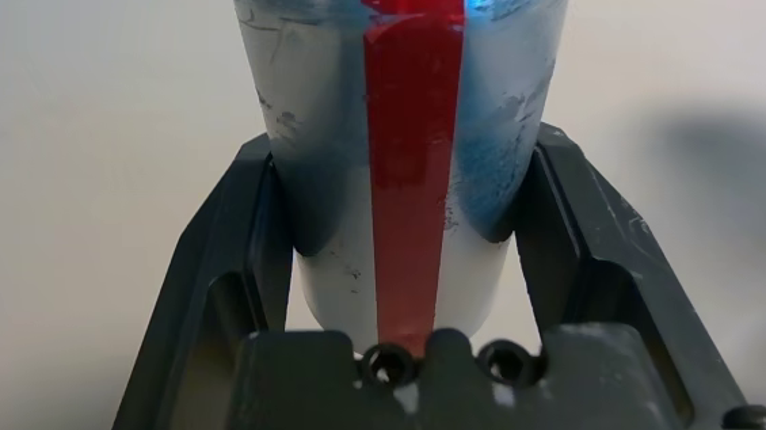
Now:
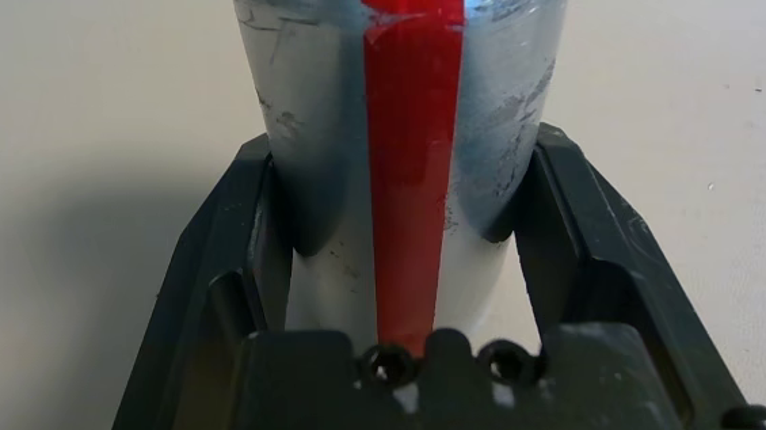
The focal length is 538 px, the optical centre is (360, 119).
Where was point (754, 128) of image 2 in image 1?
hidden
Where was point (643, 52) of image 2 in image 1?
hidden
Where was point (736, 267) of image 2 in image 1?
hidden
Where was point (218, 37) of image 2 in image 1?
[149, 261]
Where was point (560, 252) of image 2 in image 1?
on the gripper
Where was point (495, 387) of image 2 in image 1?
on the gripper
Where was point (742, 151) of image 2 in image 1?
hidden
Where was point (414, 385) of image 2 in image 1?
on the gripper
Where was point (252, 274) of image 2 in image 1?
on the gripper
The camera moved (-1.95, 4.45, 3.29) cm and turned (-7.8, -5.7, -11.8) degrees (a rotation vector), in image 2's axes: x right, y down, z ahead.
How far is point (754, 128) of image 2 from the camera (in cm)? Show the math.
In image 1: hidden, so can't triangulate
Depth ≈ 18.7 cm
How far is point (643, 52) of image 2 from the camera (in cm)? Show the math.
In image 1: hidden, so can't triangulate
Depth ≈ 21.8 cm
